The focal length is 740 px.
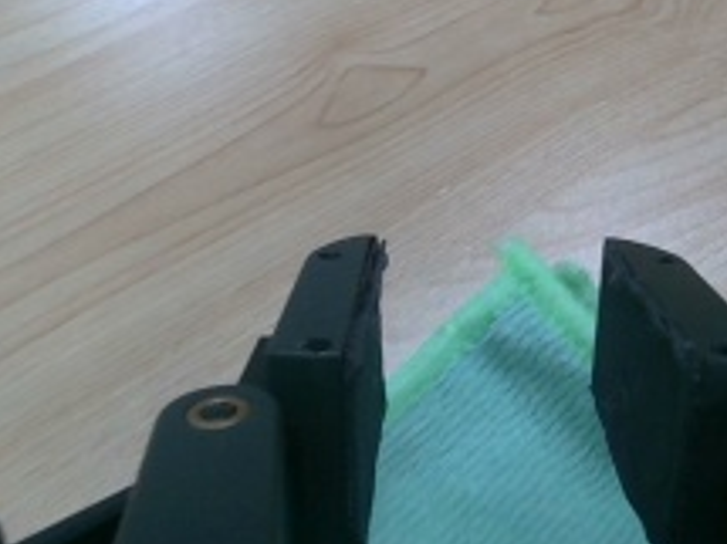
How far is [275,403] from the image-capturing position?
74 millimetres

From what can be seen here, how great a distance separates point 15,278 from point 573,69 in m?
0.141

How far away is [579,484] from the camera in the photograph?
0.136m

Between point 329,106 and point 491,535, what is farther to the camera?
point 329,106

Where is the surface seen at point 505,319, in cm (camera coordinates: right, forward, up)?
(3.0, 15.2, -1.0)

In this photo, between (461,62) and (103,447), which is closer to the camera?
(103,447)

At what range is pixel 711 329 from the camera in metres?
0.076

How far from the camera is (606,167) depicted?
17.3cm

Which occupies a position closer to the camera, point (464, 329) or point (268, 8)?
point (464, 329)

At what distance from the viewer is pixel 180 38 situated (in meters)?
0.196

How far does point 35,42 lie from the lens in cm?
19.7

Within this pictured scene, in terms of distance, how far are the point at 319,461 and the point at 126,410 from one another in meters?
0.084

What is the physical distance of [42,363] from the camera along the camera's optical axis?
0.155 metres

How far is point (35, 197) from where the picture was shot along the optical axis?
17.4 cm

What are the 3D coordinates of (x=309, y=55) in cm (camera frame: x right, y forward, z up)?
(-1.3, 19.2, 5.5)

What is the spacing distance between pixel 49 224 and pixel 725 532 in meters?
0.150

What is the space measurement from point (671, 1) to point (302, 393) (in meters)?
0.176

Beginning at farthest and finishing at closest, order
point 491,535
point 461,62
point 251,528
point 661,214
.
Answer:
point 461,62 → point 661,214 → point 491,535 → point 251,528

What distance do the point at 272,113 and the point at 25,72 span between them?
62mm

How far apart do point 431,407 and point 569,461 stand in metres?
0.029

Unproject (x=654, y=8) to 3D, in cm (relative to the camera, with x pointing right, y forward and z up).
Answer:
(8.0, 19.8, 7.3)

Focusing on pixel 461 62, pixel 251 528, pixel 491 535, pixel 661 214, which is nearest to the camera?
pixel 251 528

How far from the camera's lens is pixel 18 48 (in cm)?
19.6
